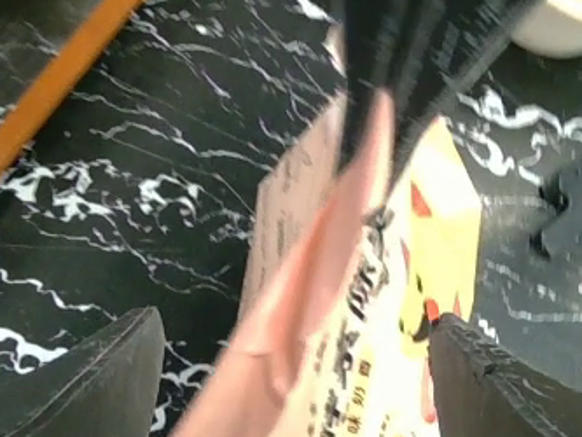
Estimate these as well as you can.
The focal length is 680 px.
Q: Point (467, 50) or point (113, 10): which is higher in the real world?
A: point (467, 50)
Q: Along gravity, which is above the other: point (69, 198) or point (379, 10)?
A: point (379, 10)
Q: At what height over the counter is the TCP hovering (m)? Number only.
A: 0.289
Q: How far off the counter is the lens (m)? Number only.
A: 0.436
